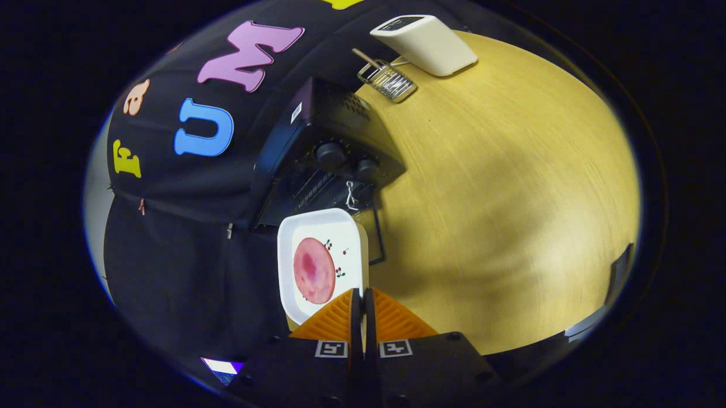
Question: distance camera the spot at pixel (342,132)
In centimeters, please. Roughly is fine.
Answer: Approx. 23 centimeters

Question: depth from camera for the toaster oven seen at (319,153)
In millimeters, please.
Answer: Approx. 227 millimeters

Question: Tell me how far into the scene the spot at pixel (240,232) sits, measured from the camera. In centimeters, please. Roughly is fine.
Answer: Approx. 101 centimeters

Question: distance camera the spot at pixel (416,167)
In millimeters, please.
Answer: Approx. 317 millimeters

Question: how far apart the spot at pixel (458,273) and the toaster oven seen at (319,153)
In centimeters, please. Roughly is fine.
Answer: Approx. 26 centimeters

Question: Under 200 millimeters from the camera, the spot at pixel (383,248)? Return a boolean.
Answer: False

